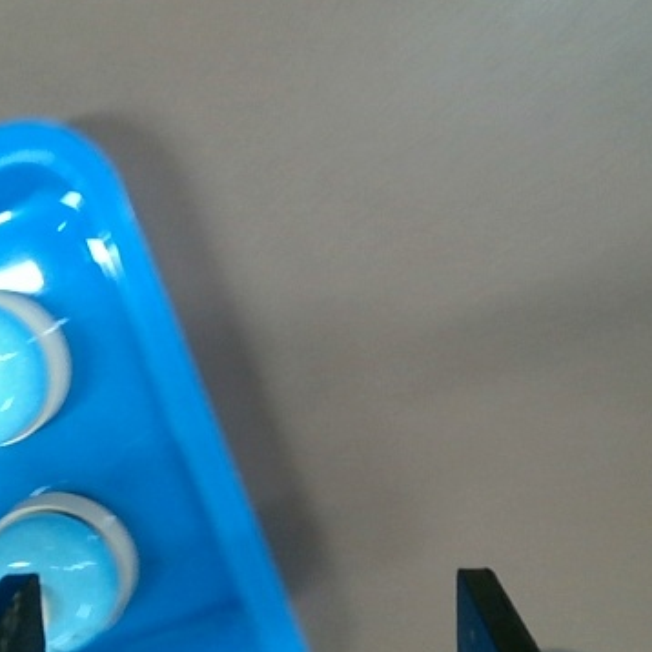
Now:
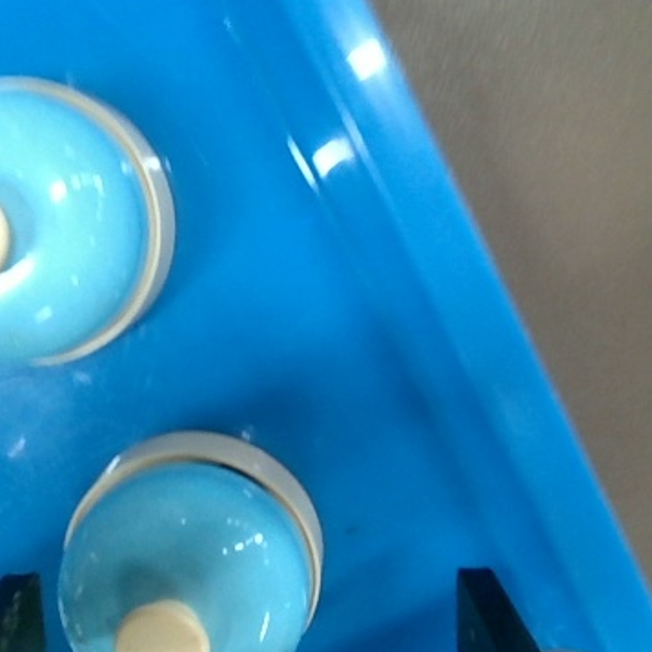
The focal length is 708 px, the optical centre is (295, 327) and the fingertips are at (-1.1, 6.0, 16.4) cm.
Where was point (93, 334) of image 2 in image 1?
[15, 435]
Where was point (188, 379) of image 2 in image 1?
[69, 460]
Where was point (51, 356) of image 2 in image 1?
out of view
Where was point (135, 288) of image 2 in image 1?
[40, 412]
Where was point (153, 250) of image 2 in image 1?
[53, 390]
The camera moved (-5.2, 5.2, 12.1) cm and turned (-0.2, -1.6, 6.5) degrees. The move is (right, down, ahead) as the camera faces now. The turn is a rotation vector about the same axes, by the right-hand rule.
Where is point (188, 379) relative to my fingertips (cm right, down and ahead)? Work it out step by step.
In image 1: (69, 460)
Lens distortion: small
Without the rotation = (69, 460) rotated by (0.2, 1.6, -6.5) degrees = (107, 480)
Parallax in y = 480 - 379 = 101 px
Pixels from centre = 480 - 327 = 153 px
Depth = (focal length * move down - pixels from centre * move ahead) / parallax = (708 * 5.2 - 153 * 12.1) / 101 = (3681.6 - 1851.3) / 101 = 1830.3 / 101 = 18.1 cm
Right of the camera = (x - centre x) * depth / focal length = (188 - 295) * 18.1 / 708 = -2.7 cm
Down from the camera = (y - centre y) * depth / focal length = (379 - 327) * 18.1 / 708 = 1.3 cm
Offset = (right, down, depth) - fingertips = (-2.7, 1.3, 18.1) - (-1.1, 6.0, 16.4) = (-1.6, -4.7, 1.7) cm
Would the fingertips close on that exact spot? no
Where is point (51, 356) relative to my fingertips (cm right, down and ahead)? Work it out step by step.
In image 1: out of view, so can't triangulate
Depth ≈ 15.0 cm
Right of the camera = (x - centre x) * depth / focal length = (51 - 295) * 15.0 / 708 = -5.2 cm
Down from the camera = (y - centre y) * depth / focal length = (356 - 327) * 15.0 / 708 = 0.6 cm
Offset = (right, down, depth) - fingertips = (-5.2, 0.6, 15.0) - (-1.1, 6.0, 16.4) = (-4.1, -5.4, -1.4) cm
Would the fingertips close on that exact spot? no
